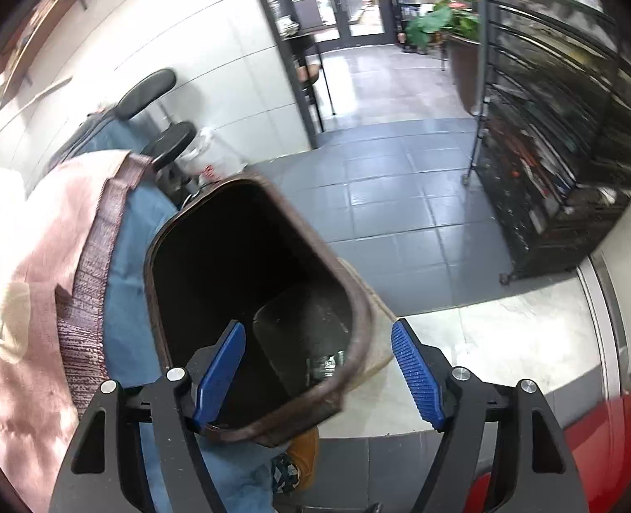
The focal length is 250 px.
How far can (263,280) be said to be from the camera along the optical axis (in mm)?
501

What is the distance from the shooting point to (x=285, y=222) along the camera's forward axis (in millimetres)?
283

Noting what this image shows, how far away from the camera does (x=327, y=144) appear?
121.8 cm

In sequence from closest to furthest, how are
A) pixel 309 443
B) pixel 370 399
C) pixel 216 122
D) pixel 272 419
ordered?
pixel 272 419 < pixel 309 443 < pixel 370 399 < pixel 216 122

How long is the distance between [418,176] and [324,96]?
1365 millimetres

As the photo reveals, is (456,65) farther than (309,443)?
Yes

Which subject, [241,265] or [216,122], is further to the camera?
[216,122]

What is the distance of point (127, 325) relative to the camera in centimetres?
18.9

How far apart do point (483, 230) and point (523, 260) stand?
230 millimetres

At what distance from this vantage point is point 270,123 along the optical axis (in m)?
1.068

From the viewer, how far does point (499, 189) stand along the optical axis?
2.175 feet

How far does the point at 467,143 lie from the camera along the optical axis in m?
0.997

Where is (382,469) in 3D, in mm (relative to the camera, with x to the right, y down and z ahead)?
(171, 552, 471)

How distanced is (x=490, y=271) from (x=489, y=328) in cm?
19.0

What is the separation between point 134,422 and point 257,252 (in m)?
0.389

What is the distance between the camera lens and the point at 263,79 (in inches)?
34.28

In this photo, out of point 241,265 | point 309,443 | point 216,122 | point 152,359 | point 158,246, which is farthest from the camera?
point 216,122

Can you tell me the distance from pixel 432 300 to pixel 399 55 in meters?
3.267

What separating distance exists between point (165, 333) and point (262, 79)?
1.049 m

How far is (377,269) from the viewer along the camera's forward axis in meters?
0.790

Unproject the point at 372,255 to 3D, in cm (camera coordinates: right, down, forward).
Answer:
(18.7, -0.5, 82.0)

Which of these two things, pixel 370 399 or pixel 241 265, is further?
pixel 370 399

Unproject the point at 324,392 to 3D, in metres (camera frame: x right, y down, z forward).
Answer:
(0.006, 0.099, 0.167)
